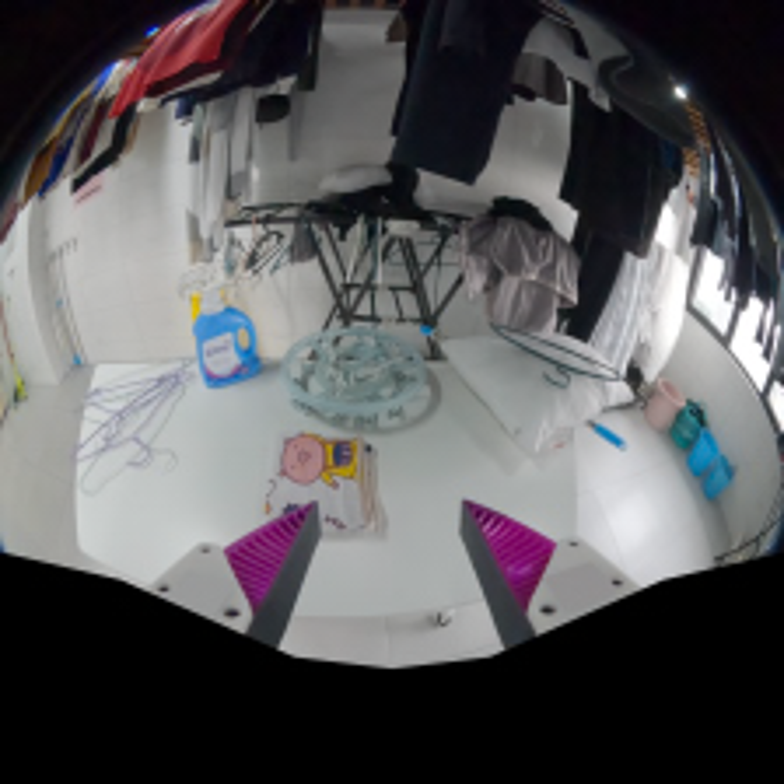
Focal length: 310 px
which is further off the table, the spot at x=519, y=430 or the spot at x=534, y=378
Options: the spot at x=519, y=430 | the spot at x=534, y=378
the spot at x=534, y=378

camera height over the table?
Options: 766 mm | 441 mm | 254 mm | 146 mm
441 mm

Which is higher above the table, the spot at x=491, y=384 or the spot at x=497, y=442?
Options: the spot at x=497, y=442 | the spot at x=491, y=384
the spot at x=491, y=384

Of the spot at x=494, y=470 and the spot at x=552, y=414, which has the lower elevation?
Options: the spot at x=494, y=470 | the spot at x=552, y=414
the spot at x=494, y=470

